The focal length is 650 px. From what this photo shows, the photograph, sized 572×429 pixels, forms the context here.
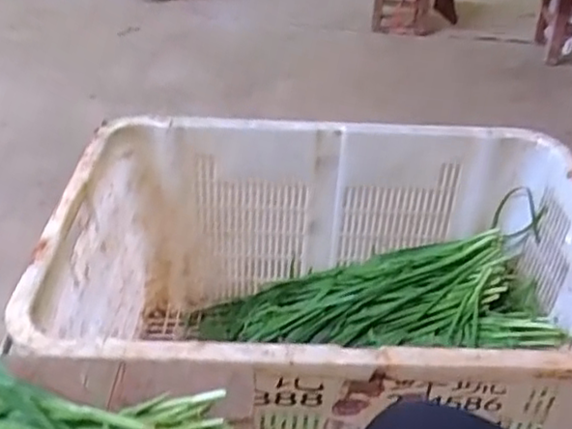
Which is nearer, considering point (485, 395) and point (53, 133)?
point (485, 395)

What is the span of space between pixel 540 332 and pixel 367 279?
0.258m

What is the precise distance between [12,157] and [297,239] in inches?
31.54

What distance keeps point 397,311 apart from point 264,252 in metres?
0.251

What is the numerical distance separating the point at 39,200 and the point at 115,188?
47.9 cm

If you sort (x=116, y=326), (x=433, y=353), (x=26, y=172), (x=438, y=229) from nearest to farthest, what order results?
1. (x=433, y=353)
2. (x=116, y=326)
3. (x=438, y=229)
4. (x=26, y=172)

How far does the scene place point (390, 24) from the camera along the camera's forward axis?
227.9 centimetres

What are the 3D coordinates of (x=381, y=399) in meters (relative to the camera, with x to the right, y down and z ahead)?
(0.094, 0.182, 0.642)

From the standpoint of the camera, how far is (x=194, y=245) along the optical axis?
1.068m

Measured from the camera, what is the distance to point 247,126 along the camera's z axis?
37.55 inches

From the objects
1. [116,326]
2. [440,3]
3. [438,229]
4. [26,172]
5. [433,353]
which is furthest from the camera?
[440,3]

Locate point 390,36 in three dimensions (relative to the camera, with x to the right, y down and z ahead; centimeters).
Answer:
(36.5, -62.1, 227.6)

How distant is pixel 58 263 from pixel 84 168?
0.505ft

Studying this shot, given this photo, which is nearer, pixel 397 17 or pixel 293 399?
pixel 293 399

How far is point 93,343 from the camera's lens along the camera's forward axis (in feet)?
1.931

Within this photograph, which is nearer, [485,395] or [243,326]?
[485,395]

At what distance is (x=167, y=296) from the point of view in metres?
1.120

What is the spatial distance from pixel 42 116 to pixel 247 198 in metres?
0.916

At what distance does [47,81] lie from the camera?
1.813 m

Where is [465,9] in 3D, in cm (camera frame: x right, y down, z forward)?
(63.7, -73.0, 232.4)

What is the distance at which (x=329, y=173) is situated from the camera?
39.40 inches

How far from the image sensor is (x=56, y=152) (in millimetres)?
1544

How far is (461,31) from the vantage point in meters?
2.274
